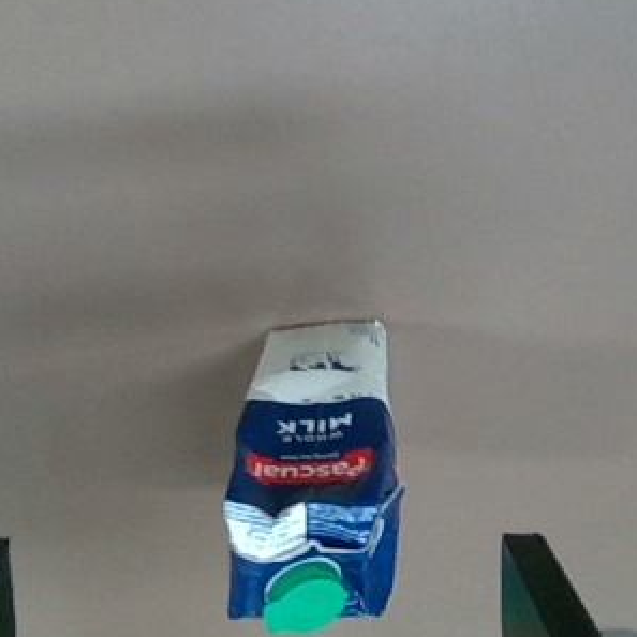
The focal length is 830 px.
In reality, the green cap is 3 cm wide.
